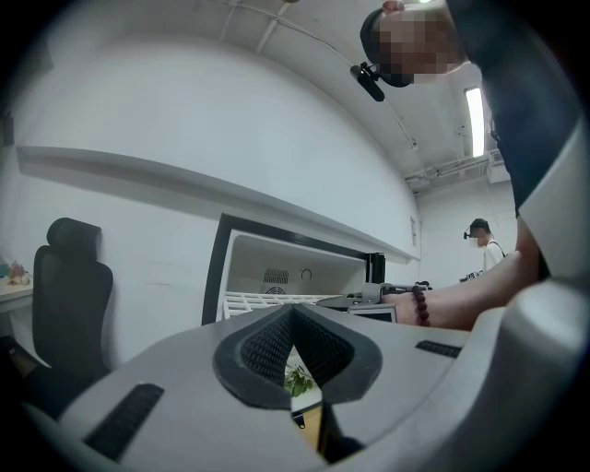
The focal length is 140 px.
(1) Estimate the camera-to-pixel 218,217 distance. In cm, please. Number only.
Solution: 66.7
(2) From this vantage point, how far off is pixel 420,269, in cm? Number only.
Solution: 249.5
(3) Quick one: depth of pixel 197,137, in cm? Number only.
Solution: 51.9
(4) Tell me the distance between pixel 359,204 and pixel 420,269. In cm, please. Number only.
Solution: 292.2
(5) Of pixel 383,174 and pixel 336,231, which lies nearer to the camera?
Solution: pixel 336,231
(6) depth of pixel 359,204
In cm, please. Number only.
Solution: 113.9
